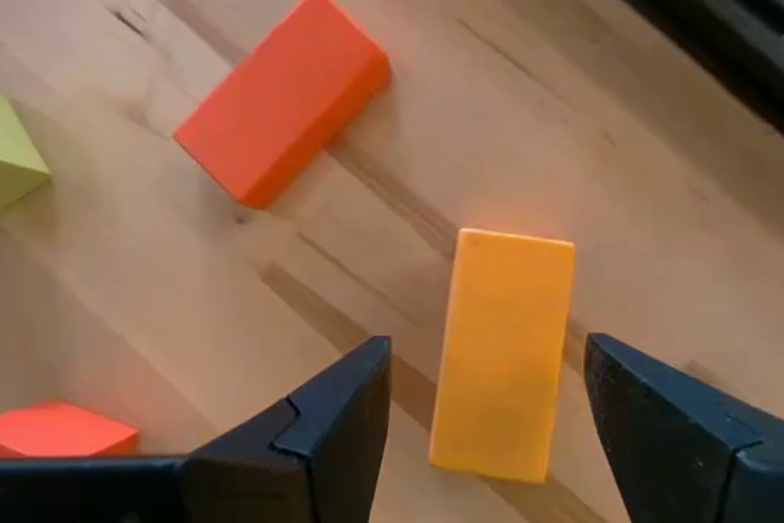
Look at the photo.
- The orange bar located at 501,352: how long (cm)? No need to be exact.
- 6 centimetres.
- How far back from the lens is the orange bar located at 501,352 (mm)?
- It's roughly 121 millimetres from the lens.
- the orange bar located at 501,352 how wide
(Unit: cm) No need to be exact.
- The orange bar located at 501,352: about 3 centimetres.
